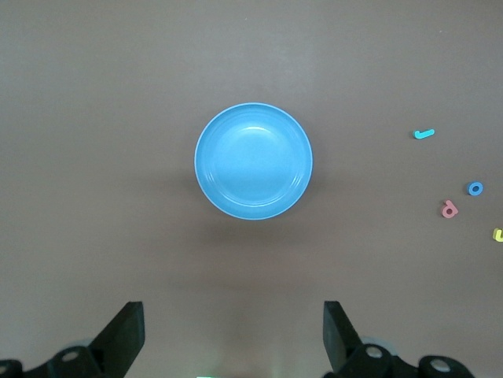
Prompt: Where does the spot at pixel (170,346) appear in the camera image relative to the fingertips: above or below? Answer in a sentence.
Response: The spot at pixel (170,346) appears below the fingertips in the camera image.

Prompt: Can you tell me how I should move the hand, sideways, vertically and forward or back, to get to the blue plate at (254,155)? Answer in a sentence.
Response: Seen from the gripper's frame, the fingertips reach the blue plate by moving 10 millimeters to the right, 94 millimeters up and 373 millimeters forward.

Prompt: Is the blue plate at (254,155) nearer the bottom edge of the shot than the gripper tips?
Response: No.

